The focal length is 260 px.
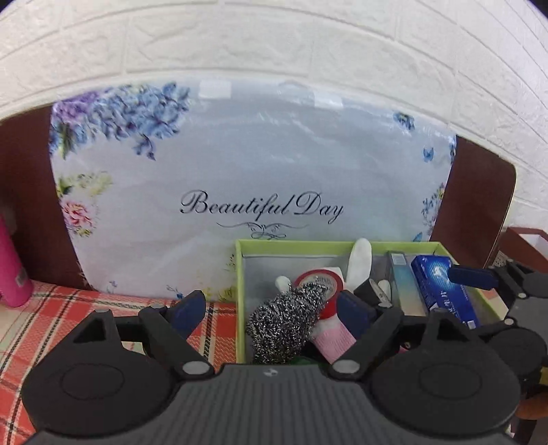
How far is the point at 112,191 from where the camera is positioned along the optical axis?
0.759 feet

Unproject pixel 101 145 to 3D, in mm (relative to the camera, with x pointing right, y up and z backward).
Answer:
(-171, 87, -207)

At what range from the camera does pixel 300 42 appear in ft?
0.672

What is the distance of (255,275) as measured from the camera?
29.4 centimetres

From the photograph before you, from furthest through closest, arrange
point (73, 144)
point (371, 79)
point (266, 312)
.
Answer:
point (371, 79) > point (73, 144) > point (266, 312)

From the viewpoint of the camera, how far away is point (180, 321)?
109 mm

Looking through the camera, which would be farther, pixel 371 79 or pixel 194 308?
pixel 371 79

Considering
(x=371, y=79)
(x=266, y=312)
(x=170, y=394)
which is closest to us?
(x=170, y=394)

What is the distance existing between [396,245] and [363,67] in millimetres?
219

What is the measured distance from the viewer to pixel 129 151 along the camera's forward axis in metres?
0.216

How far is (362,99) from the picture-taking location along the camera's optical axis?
23.3 centimetres

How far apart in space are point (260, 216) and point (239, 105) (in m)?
0.116

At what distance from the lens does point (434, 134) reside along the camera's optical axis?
0.244 metres

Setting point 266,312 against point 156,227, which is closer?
point 266,312

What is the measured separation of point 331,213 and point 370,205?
49mm

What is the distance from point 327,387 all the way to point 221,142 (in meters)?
0.220

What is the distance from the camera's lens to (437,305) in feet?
0.670

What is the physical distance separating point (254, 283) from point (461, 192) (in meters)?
0.316

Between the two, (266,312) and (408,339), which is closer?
(408,339)

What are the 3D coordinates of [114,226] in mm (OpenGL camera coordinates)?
(-177, 5, -252)

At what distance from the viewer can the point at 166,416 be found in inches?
1.59

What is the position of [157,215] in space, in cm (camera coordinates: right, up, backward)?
(-12.1, 1.7, -25.3)

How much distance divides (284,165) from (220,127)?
0.238 feet
